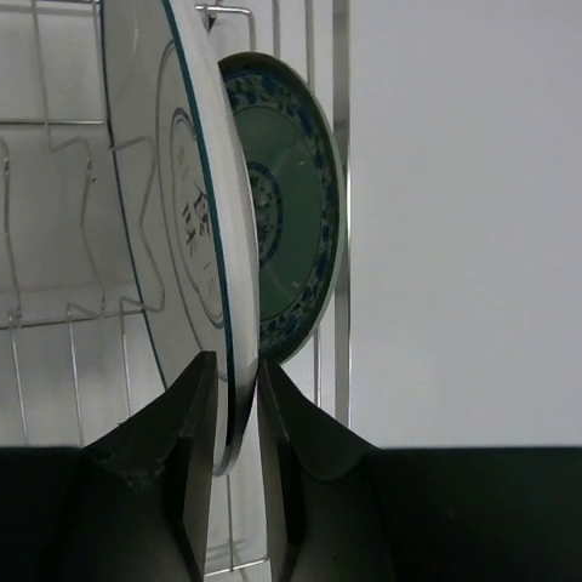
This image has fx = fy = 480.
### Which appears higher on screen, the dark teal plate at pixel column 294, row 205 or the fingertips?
The dark teal plate at pixel column 294, row 205.

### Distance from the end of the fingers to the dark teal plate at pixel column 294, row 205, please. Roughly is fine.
Around 76 mm.

